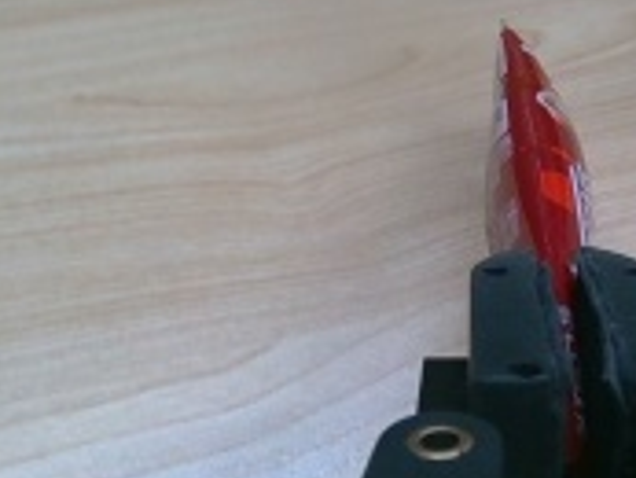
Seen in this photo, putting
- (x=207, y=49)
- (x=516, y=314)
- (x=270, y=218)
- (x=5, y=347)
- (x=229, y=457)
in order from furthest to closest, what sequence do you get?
(x=207, y=49)
(x=270, y=218)
(x=5, y=347)
(x=229, y=457)
(x=516, y=314)

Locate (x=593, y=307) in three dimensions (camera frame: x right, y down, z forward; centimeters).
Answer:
(3.2, 0.8, 8.8)

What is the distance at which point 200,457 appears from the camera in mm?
169

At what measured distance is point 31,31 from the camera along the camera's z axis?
26.0cm

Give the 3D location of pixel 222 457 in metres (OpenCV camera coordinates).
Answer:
(-0.019, 0.045, 0.169)

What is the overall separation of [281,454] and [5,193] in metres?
0.101

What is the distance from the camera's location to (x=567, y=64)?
246mm

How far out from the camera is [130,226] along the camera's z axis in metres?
0.209

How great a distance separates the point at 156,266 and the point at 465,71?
111 mm

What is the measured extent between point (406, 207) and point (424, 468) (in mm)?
148

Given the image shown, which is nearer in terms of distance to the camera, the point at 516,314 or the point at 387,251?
the point at 516,314

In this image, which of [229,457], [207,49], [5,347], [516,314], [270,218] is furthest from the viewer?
[207,49]

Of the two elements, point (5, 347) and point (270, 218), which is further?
point (270, 218)

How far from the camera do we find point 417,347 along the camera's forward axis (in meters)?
0.183

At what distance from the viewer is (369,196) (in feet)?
0.699

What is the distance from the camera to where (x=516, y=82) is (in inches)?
6.23

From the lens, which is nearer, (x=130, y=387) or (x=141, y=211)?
(x=130, y=387)

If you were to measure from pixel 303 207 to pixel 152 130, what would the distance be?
5.0cm

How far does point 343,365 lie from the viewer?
0.181 metres

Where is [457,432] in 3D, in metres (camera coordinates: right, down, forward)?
(0.012, 0.017, 0.069)

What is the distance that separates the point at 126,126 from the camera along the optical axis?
232 mm

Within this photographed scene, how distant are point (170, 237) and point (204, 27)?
0.084m

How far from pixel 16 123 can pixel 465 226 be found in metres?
0.123
